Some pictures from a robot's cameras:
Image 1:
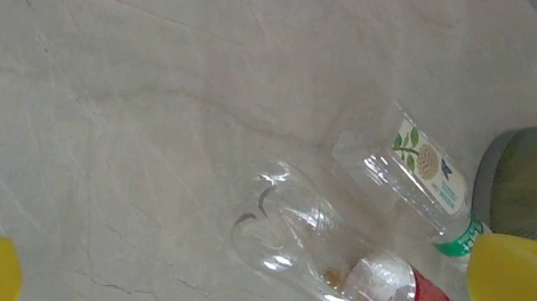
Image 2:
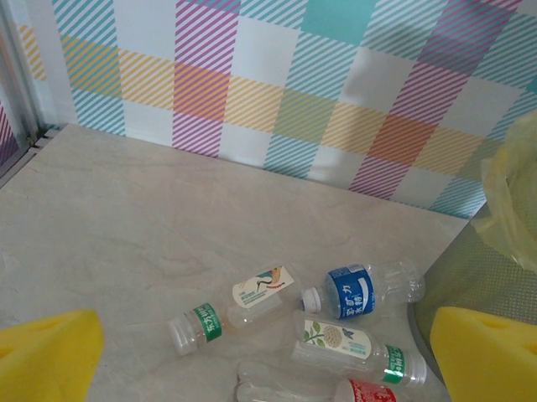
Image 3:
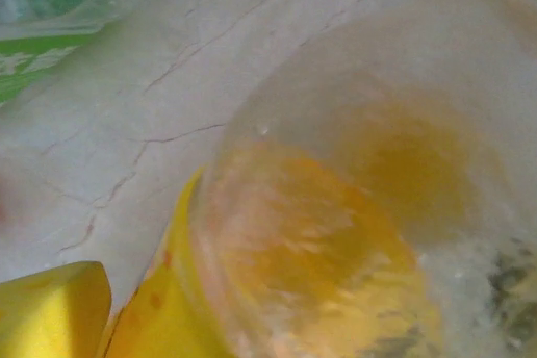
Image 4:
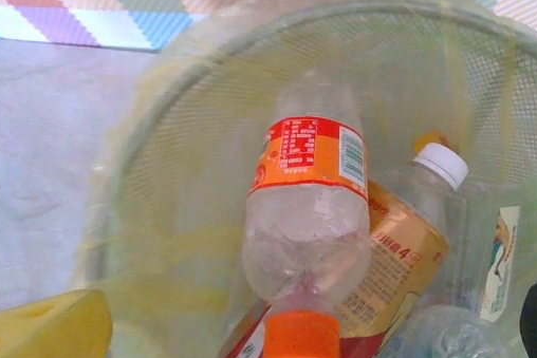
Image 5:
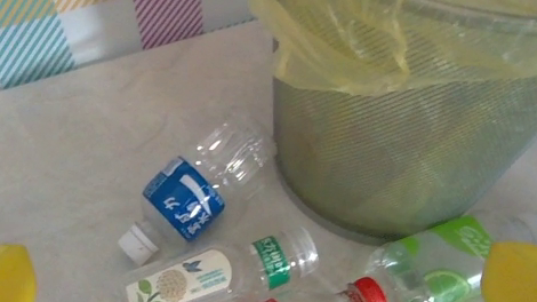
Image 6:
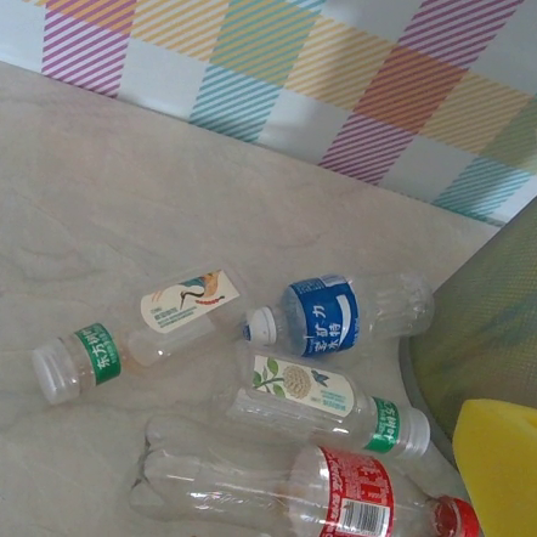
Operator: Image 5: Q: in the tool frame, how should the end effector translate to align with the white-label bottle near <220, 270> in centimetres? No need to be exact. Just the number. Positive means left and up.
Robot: [3, -19]
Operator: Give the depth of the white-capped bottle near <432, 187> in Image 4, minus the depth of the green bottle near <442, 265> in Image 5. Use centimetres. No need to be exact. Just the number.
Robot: -10
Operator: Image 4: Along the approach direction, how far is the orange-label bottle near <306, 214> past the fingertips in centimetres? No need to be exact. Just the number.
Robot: 8
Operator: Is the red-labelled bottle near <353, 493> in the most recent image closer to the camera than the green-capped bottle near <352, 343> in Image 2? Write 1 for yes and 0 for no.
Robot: 1
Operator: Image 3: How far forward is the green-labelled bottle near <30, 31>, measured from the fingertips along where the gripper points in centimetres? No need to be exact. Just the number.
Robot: 2
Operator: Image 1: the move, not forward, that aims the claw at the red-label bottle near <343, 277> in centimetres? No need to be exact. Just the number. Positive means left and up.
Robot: [-7, -19]
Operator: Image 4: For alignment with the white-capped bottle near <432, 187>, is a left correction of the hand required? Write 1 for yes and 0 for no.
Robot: 0
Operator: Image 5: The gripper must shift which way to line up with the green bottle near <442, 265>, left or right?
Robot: right
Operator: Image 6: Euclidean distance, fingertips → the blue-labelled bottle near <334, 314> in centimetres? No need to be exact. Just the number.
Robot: 31
